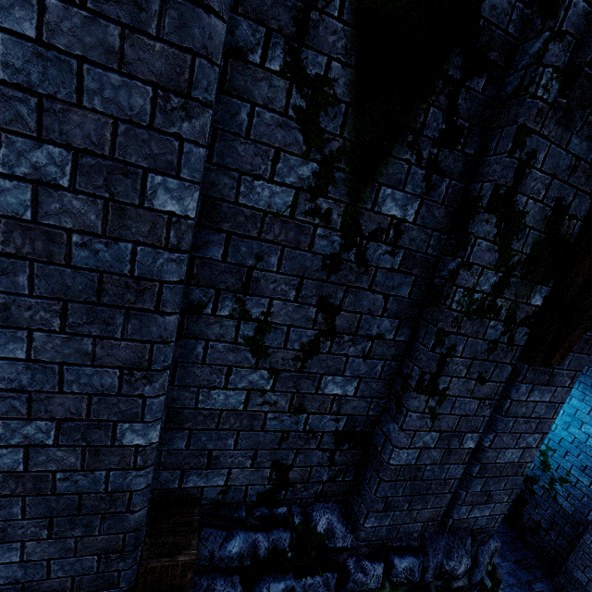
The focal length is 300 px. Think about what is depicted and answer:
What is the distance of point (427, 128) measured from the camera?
6.81 feet

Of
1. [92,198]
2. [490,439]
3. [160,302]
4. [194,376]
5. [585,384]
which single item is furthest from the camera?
[585,384]

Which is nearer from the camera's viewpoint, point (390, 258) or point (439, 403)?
point (390, 258)

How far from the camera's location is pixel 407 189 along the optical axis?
217cm

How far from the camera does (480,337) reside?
7.97ft

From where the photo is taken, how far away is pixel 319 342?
2.38 meters

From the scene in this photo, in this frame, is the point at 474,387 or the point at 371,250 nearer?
the point at 371,250

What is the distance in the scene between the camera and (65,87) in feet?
4.25

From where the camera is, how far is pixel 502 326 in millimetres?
2457

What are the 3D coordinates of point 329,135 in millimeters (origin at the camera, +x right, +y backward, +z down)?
(219, -1919, -1040)

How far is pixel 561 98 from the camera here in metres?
1.94

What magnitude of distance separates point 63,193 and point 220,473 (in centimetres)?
232

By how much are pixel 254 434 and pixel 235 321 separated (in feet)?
3.42

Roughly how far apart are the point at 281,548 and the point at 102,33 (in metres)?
3.68

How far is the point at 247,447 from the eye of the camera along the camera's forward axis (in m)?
2.50

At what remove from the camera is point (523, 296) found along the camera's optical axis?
2414 millimetres

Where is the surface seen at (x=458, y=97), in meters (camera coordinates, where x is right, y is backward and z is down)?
(1.13, -2.07, -1.39)

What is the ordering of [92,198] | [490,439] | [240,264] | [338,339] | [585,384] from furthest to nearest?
[585,384] > [490,439] > [338,339] > [240,264] > [92,198]

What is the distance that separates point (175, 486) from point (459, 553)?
306 cm

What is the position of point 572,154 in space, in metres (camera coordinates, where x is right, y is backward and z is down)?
(1.97, -2.11, -1.01)

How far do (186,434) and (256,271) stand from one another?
1.40 metres

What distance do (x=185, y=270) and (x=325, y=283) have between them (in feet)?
3.31

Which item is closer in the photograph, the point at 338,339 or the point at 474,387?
the point at 338,339
